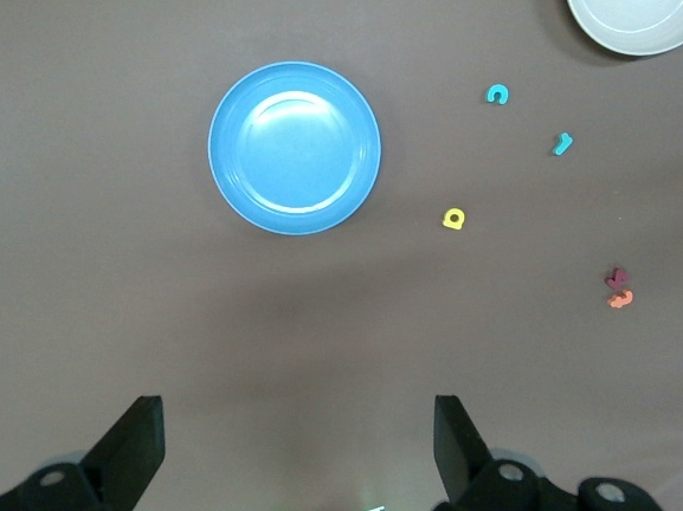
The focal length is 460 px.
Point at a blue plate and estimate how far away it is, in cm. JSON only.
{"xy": [295, 138], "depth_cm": 54.0}
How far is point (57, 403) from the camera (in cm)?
61.2
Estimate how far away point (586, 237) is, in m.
0.588
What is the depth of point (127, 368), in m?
0.604
